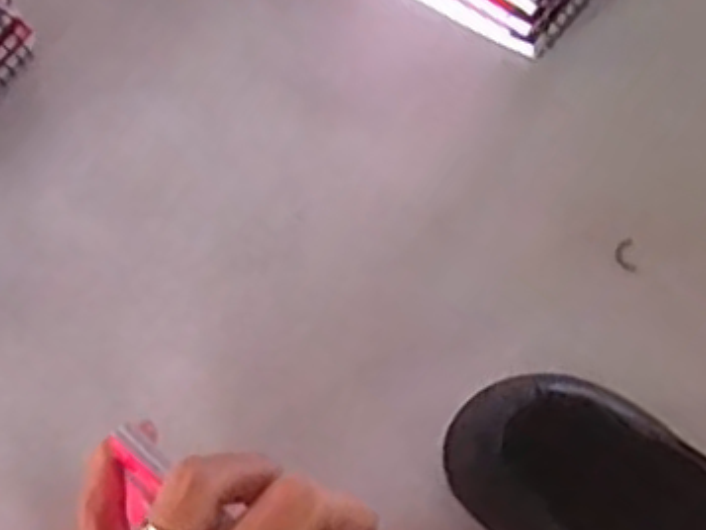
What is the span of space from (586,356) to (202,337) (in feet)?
0.465

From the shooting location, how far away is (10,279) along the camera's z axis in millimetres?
423

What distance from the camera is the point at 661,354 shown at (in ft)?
1.433

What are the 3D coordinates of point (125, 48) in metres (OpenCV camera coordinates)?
(-0.098, -0.094, 0.483)

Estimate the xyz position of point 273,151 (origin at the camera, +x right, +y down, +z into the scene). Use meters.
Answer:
(-0.032, -0.046, 0.463)

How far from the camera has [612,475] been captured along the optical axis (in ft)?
1.253

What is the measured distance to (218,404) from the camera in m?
0.408

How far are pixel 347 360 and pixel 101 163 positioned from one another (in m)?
0.127

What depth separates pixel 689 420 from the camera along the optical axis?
0.426m

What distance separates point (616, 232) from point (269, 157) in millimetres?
137

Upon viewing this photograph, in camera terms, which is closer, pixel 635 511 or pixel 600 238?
pixel 635 511

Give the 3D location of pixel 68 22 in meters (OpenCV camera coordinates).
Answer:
(-0.124, -0.106, 0.484)

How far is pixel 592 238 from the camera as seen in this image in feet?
1.484

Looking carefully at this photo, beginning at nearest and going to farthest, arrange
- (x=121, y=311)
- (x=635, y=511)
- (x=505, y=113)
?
1. (x=635, y=511)
2. (x=121, y=311)
3. (x=505, y=113)

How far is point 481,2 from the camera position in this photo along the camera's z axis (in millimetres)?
480

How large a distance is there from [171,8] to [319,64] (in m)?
0.072

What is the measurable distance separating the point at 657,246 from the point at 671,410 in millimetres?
65

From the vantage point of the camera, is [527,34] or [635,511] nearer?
[635,511]

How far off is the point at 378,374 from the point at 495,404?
0.050 metres

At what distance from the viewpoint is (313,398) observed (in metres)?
0.416

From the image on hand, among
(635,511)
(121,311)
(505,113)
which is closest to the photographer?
(635,511)

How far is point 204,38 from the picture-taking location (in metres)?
0.491

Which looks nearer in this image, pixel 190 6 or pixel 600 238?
pixel 600 238
